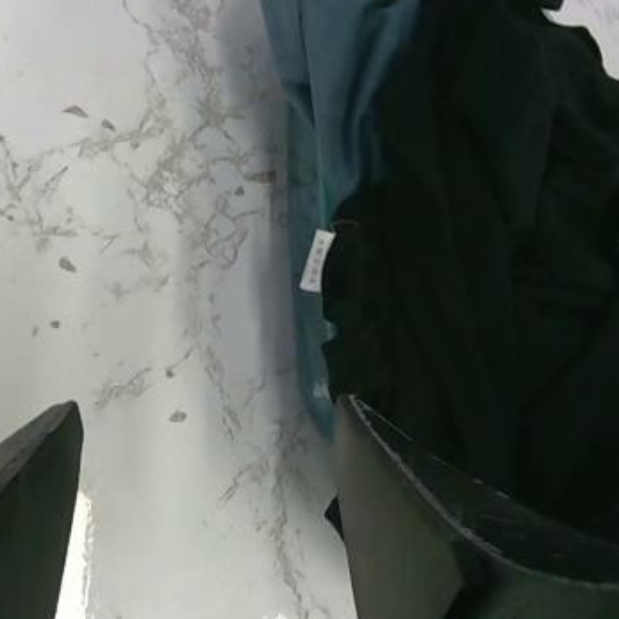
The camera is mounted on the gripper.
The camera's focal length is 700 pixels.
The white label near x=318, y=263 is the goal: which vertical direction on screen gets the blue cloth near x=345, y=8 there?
down
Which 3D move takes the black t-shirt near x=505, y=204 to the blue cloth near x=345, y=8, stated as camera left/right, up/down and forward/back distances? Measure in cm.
6.8 to the left, 10.8 up, 3.5 forward
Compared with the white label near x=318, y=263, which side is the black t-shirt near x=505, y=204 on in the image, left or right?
right
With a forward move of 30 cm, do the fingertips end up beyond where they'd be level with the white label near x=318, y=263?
yes
